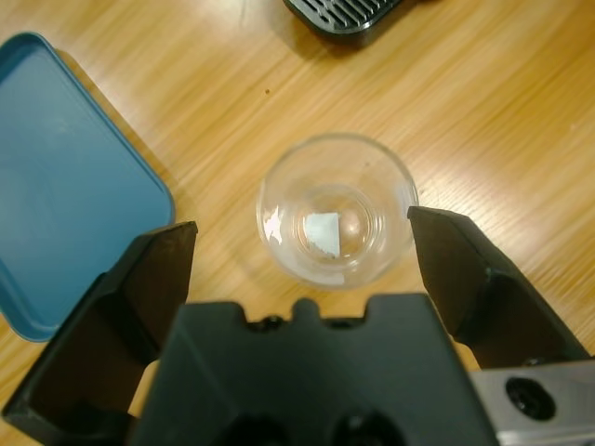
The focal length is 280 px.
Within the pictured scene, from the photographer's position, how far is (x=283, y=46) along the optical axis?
215mm

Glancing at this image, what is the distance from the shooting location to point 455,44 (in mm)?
202

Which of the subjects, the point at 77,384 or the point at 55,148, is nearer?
the point at 77,384

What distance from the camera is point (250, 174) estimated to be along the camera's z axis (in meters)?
0.214

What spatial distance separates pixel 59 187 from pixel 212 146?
0.443ft

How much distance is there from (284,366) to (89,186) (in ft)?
0.843

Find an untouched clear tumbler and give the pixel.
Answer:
(337, 209)

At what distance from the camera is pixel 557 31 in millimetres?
195

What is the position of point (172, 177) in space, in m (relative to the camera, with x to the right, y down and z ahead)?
(-0.105, -0.051, 0.220)

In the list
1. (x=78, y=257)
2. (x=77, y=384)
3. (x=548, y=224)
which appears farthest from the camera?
(x=78, y=257)

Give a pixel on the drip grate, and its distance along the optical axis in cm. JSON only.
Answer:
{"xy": [345, 15], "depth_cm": 18.6}

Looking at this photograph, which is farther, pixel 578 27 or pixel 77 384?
pixel 578 27

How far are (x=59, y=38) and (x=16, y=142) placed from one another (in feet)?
0.328

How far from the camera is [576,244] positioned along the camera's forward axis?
189 mm

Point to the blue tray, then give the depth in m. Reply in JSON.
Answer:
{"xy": [65, 177], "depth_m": 0.227}

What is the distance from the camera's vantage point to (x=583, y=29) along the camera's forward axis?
0.193 metres

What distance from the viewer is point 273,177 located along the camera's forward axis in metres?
0.132

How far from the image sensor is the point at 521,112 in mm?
196

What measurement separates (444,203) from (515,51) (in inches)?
4.92

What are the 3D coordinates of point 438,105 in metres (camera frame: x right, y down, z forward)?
(0.099, -0.100, 0.202)
